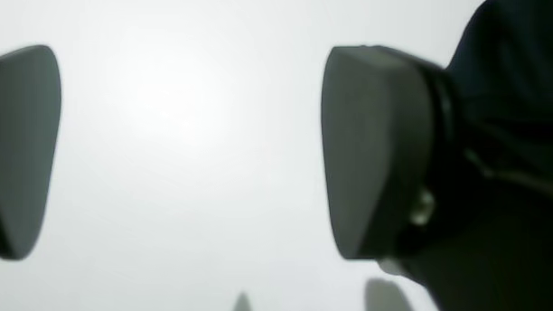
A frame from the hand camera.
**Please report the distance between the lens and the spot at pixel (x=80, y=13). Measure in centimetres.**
The camera is 39.5cm from the spot at pixel (x=80, y=13).

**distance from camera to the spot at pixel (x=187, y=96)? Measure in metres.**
I'd estimate 0.331m.

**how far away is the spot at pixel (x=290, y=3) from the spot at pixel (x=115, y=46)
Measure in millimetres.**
Approximately 142mm.

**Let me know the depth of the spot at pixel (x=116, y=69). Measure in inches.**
About 14.2in from the camera.

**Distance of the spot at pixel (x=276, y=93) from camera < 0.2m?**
No

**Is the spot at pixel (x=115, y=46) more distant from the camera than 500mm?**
No

